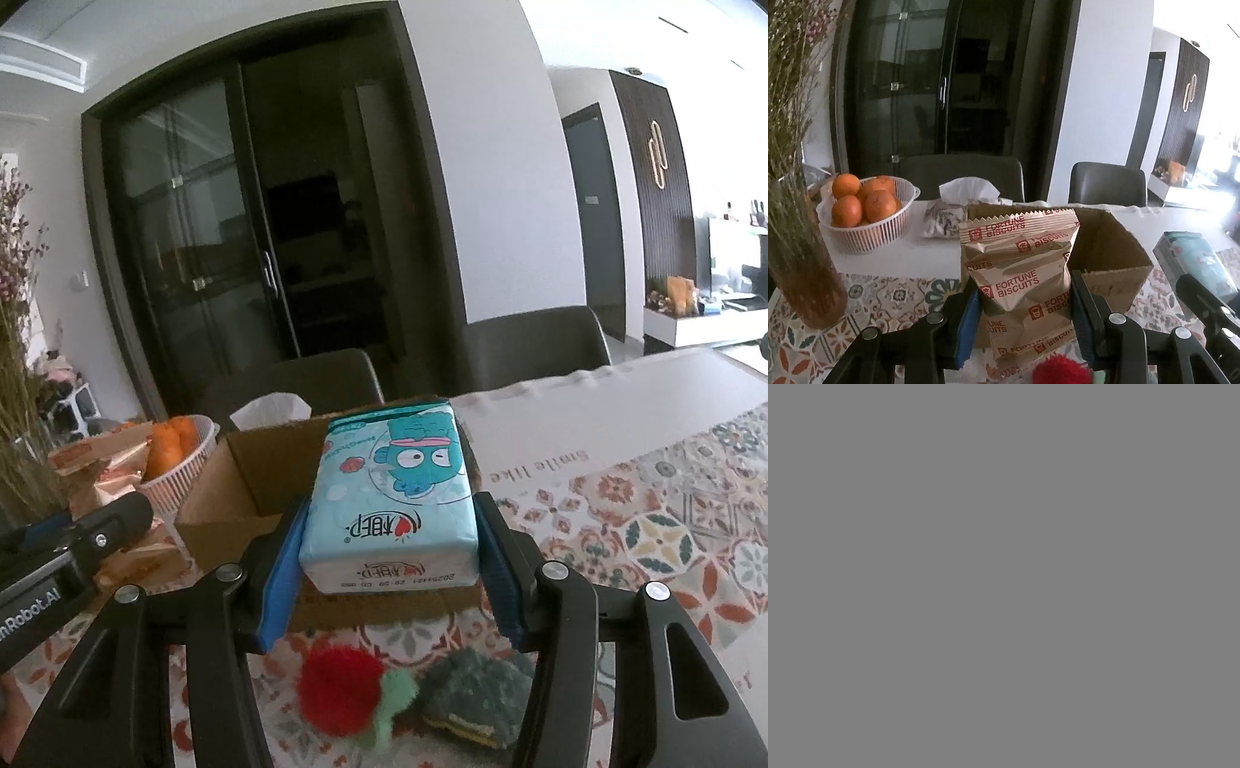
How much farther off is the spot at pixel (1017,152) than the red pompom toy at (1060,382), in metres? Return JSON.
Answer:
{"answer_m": 1.55}
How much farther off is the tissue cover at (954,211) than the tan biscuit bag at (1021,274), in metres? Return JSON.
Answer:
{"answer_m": 0.39}
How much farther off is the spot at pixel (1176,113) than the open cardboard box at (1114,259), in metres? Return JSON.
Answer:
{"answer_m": 1.86}
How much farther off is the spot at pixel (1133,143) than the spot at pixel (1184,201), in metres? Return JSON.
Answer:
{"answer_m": 0.48}
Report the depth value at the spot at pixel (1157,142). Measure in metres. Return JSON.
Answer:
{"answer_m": 2.46}
